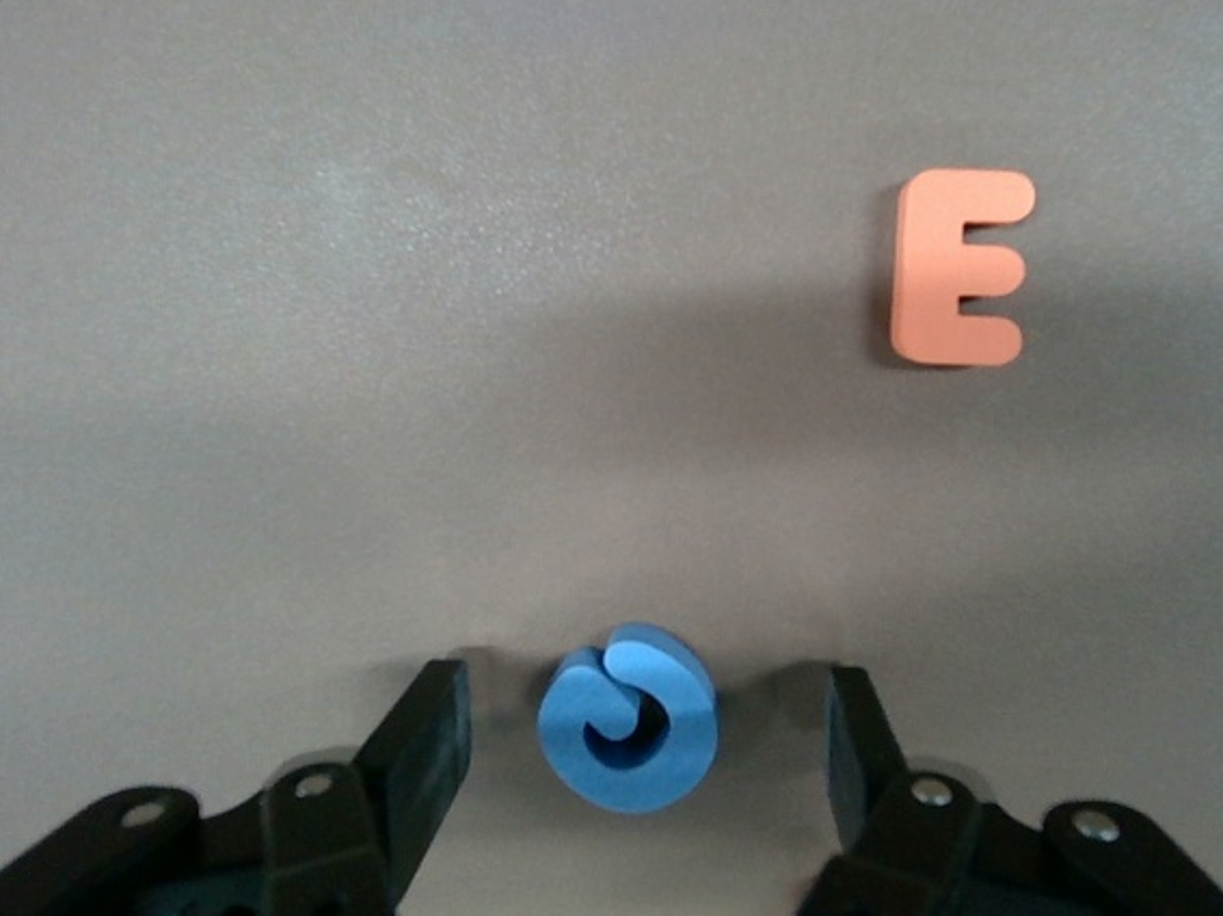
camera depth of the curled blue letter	15 centimetres
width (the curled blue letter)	3 centimetres
